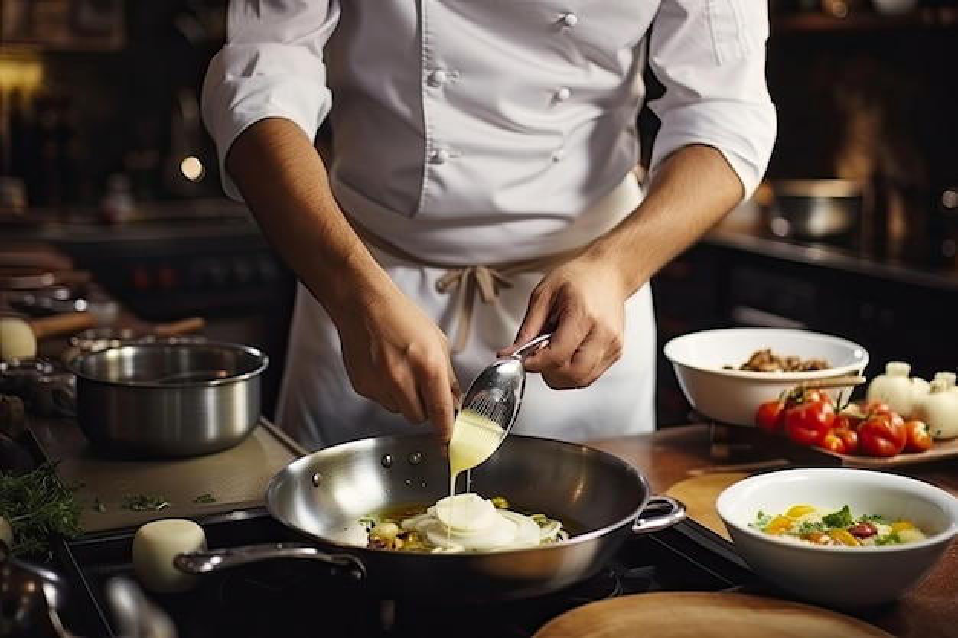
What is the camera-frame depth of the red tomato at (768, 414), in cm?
147.3
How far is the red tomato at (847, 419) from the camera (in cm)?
145.7
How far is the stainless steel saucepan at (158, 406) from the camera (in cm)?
142.4
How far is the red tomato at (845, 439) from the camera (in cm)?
142.3
